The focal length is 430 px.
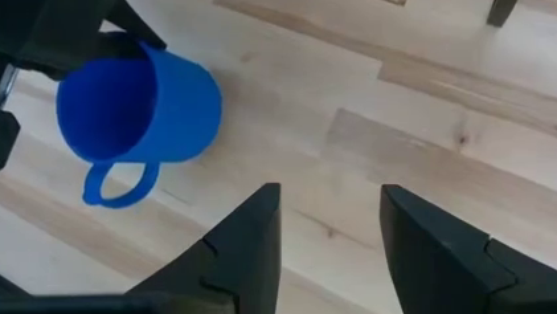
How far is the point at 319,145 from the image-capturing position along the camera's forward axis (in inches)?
13.33

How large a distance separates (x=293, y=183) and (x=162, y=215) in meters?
0.124

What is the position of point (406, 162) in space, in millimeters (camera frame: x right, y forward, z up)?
(95, 317, -4)

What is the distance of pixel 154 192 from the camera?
0.390 m

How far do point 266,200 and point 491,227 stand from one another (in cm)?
25.6

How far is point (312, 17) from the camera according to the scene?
337 mm

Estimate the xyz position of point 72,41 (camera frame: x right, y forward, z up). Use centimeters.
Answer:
(-10.3, 21.7, 5.7)

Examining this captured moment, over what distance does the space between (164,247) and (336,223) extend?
0.508 ft

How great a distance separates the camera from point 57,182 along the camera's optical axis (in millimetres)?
426

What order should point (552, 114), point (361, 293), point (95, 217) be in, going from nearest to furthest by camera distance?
point (552, 114) < point (361, 293) < point (95, 217)

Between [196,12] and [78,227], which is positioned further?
[78,227]

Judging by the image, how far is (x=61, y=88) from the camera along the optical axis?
0.966 ft

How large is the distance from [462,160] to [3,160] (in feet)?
0.926

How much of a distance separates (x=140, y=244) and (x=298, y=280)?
14.7 centimetres

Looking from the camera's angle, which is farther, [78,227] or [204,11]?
[78,227]

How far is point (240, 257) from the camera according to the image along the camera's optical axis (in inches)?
2.80

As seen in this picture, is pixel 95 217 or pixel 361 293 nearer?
pixel 361 293

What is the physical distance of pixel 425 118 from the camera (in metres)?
0.311

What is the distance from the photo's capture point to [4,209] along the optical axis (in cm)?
44.9

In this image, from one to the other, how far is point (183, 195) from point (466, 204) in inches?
8.99

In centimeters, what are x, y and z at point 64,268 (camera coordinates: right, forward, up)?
(-20.2, 42.5, -10.4)

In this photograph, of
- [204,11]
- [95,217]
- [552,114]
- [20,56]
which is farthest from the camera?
[95,217]

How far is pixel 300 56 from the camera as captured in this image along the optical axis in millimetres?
342
